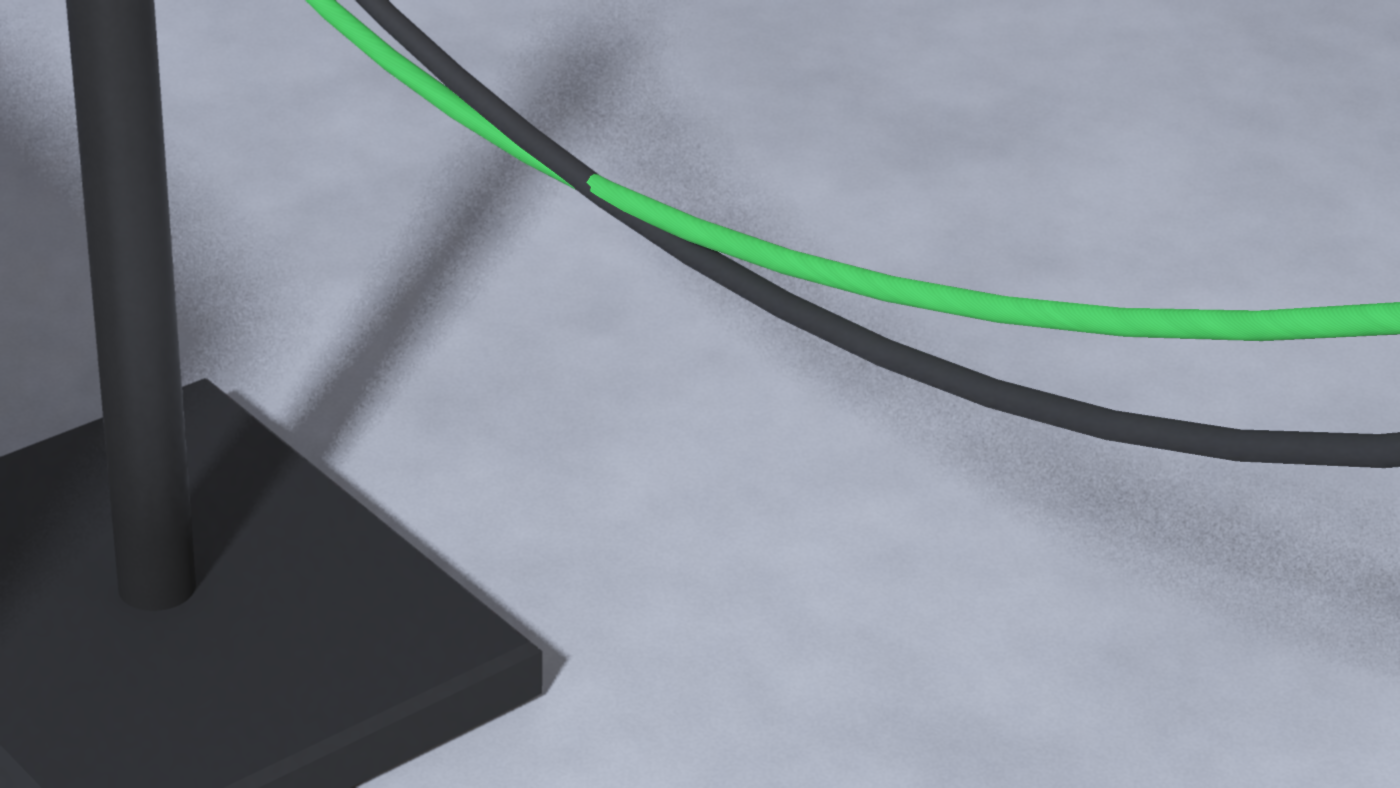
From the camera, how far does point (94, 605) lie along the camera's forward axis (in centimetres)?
59.6

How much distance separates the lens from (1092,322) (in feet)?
1.154

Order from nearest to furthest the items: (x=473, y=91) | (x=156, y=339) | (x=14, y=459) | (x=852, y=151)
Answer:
(x=473, y=91)
(x=156, y=339)
(x=14, y=459)
(x=852, y=151)

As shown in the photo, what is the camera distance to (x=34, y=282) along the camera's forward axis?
0.726 metres

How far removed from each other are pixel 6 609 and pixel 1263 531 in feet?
0.900

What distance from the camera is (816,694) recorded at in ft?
1.983

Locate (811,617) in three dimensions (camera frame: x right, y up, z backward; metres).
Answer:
(0.024, -0.048, -0.626)

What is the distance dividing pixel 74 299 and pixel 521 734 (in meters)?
0.197

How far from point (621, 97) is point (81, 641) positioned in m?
0.286

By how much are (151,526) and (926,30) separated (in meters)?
0.354

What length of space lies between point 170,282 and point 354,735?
0.094m

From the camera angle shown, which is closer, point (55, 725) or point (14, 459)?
point (55, 725)

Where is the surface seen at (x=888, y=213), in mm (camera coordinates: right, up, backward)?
(49, 47, -771)

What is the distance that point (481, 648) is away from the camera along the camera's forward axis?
58.9 centimetres

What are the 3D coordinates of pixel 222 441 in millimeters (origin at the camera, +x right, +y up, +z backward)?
(-105, -10, -646)

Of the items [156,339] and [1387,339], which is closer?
[156,339]

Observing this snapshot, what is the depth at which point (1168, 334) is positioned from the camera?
34.3cm

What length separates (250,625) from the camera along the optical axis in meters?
0.592

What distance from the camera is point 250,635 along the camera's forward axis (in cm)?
59.0

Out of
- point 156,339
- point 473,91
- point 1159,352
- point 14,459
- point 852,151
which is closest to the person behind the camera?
point 473,91

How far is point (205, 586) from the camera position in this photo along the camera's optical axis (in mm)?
602

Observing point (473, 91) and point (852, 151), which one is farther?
point (852, 151)

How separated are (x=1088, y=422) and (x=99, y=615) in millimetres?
292
